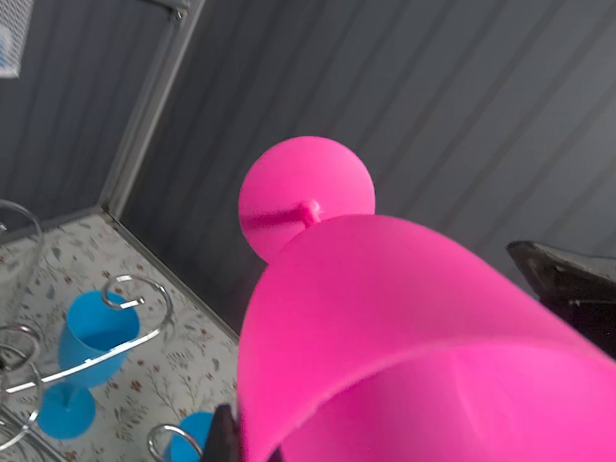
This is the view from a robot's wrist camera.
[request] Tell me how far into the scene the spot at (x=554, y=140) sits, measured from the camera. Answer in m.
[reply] 0.615 m.
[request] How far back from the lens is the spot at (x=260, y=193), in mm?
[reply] 226 mm.
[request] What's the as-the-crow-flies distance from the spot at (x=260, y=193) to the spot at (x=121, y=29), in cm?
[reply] 57.1 cm.
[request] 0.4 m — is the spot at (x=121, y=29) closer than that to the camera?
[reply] No.
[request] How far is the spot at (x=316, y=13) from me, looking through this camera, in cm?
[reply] 66.0 cm.
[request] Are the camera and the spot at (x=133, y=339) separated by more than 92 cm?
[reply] No.
